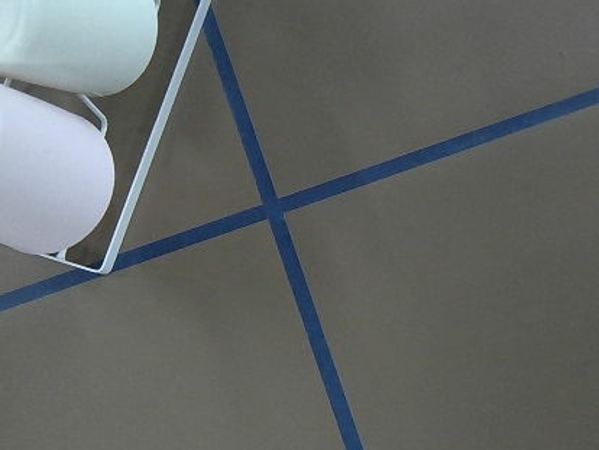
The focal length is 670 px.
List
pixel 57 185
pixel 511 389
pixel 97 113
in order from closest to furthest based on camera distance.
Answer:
pixel 57 185, pixel 511 389, pixel 97 113

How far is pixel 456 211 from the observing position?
416mm

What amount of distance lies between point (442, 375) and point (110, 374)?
203 millimetres

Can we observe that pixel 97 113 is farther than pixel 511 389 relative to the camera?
Yes

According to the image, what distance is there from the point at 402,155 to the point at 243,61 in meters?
0.120

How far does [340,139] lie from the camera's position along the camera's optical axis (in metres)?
0.429

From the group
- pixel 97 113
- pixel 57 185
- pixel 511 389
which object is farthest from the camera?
pixel 97 113

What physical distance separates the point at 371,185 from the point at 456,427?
6.15 inches

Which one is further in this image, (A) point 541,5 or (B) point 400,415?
(A) point 541,5

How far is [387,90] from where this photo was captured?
0.431 m

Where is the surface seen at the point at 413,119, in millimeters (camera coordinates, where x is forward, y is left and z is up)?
(427, -72, 67)

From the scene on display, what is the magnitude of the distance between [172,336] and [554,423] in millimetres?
237

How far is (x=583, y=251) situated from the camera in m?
0.406

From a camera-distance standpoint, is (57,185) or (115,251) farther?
(115,251)

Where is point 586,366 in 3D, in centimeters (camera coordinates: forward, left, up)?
(39.5, -17.2, -8.5)

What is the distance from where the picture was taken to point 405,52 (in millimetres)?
434

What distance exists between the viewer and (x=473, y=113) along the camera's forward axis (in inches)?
16.72

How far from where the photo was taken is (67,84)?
33.1 cm

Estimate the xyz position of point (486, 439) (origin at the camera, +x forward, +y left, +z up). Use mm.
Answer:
(393, -112, -128)

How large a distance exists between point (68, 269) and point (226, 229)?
102mm

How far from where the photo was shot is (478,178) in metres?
0.418

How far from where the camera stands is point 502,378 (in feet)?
1.305
